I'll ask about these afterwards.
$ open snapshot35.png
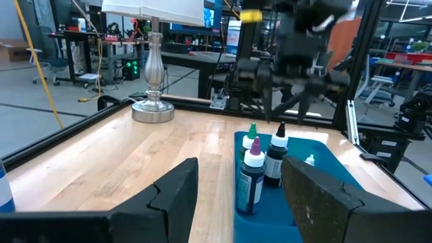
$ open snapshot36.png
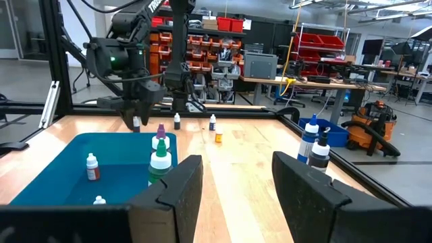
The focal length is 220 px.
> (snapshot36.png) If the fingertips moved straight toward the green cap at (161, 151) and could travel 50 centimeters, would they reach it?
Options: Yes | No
Yes
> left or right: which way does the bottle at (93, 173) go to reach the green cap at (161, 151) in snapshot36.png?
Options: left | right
right
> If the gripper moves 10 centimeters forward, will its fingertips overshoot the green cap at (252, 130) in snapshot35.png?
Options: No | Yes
No
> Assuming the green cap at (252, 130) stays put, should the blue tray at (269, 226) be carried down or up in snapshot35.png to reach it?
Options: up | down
up
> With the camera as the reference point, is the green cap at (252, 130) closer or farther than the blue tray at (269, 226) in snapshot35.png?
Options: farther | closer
farther
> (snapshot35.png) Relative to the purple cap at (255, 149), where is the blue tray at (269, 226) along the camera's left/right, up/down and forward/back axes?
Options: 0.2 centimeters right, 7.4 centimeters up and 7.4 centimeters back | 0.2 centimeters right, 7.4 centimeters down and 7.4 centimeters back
0.2 centimeters right, 7.4 centimeters down and 7.4 centimeters back
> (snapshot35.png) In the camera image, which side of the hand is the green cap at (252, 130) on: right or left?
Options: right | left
right
